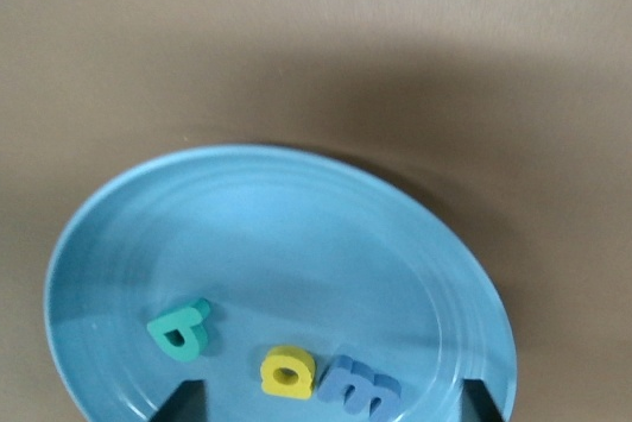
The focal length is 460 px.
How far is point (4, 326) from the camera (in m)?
0.232
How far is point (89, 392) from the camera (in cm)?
21.0
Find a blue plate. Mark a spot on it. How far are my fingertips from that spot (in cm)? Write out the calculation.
Where the fingertips would meet: pixel (334, 392), depth ≈ 16.4 cm
Blue plate: pixel (278, 237), depth ≈ 18.7 cm
Ahead = object depth − fingertip depth = 18.7 − 16.4 = 2.3 cm
Right of the fingertips ≈ -2.4 cm
Down from the fingertips ≈ -5.5 cm
Total distance = √(ahead² + right² + down²) = √(2.3² + (-2.4)² + (-5.5)²) = 6.4 cm
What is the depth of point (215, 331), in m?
0.210
